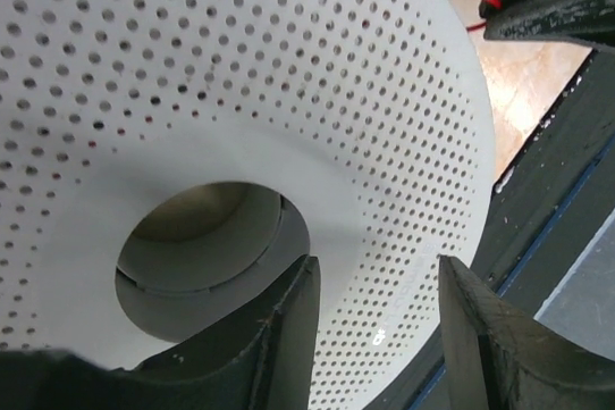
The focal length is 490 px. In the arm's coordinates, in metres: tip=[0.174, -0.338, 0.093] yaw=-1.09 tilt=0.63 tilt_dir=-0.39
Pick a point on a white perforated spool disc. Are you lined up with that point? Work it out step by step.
White perforated spool disc: at (135, 61)
Going straight down, the gripper lands at: (356, 238)
Error right in the image ≈ -0.054 m
Error up in the image ≈ 0.063 m
Image right, in the arm's axes = (cos(yaw), sin(yaw)) = (cos(-1.09), sin(-1.09)) = (0.462, -0.887)
Image up, in the arm's axes = (-sin(yaw), cos(yaw)) = (0.887, 0.462)
Move = error right · image right + error up · image up = -0.054 · (0.462, -0.887) + 0.063 · (0.887, 0.462) = (0.031, 0.077) m
Goal = tip + move = (0.174, -0.338) + (0.031, 0.077) = (0.205, -0.261) m
Length of the move = √(0.031² + 0.077²) = 0.083 m
Lined up (within 0.02 m)? 0.083 ≥ 0.02, so no
